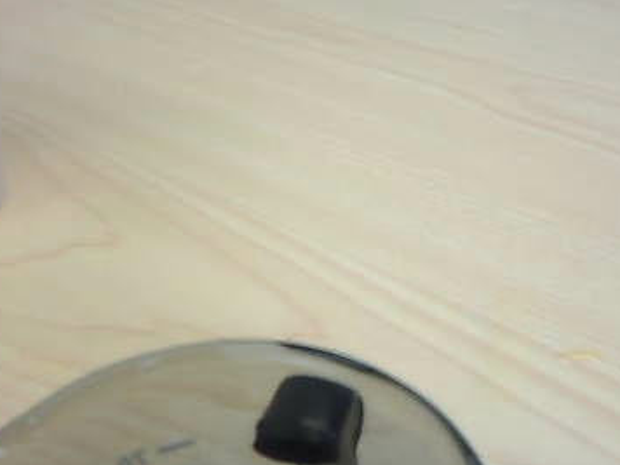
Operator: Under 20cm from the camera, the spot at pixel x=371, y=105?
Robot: no
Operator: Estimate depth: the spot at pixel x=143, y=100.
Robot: 31.8cm
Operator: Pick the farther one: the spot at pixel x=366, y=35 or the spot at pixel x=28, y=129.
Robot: the spot at pixel x=366, y=35
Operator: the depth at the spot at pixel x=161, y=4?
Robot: 41.9cm
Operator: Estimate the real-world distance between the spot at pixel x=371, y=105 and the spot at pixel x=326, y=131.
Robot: 3.2cm
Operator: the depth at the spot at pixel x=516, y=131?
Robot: 30.5cm
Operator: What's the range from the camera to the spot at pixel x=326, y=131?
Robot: 29.9cm
